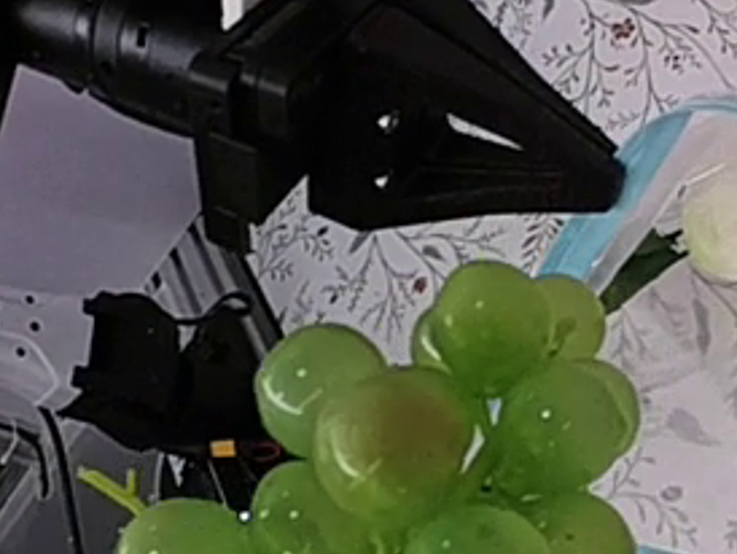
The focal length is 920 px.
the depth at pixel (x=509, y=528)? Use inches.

Estimated at 4.1 in.

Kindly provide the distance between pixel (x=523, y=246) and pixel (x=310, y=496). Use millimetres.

approx 438 mm

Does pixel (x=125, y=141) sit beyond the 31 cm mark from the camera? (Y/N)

Y.

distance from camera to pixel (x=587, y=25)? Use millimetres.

Its depth is about 564 mm.

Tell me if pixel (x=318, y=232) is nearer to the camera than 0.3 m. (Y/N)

N.

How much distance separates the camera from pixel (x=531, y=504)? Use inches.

Roughly 4.6 in from the viewpoint.

